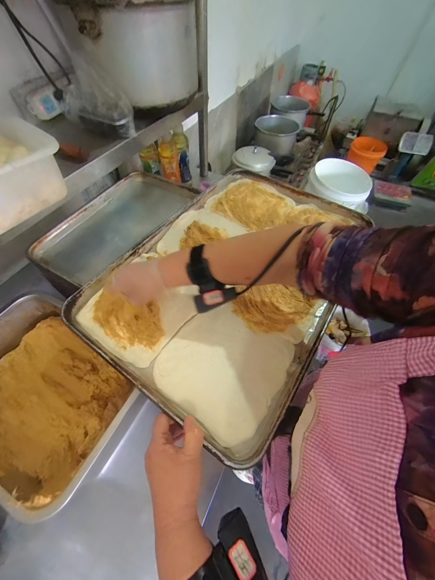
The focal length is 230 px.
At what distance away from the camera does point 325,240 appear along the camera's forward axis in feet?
0.899

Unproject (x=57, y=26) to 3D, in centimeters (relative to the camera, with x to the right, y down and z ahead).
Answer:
(-40.2, -66.2, 57.2)

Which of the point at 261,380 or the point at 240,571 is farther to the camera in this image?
the point at 261,380

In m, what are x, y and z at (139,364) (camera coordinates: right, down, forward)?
(-0.128, 0.122, 0.373)

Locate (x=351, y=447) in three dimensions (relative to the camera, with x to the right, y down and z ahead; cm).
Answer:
(12.8, 15.0, 21.8)

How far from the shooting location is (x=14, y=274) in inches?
29.00

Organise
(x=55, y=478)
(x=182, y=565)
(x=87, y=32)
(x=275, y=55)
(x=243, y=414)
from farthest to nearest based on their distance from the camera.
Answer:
(x=275, y=55) → (x=87, y=32) → (x=55, y=478) → (x=243, y=414) → (x=182, y=565)

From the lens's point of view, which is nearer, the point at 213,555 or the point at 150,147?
the point at 213,555

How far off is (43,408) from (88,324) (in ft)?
0.626

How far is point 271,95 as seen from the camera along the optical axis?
191.1 centimetres

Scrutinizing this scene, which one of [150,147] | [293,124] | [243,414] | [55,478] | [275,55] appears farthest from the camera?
[293,124]

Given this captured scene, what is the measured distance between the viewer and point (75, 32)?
48.8 cm

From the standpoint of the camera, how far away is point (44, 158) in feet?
1.238

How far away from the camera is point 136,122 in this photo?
636 mm

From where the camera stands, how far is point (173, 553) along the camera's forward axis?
9.11 inches

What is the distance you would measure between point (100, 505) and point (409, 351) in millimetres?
550

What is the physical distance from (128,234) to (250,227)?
316mm

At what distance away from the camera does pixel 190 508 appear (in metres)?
0.254

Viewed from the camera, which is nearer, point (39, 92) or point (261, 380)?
point (261, 380)

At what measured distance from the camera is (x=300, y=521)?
0.766 ft

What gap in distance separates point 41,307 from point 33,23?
0.704 metres

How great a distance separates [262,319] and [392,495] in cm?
27.3

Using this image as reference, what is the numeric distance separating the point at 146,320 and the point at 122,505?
0.345 metres
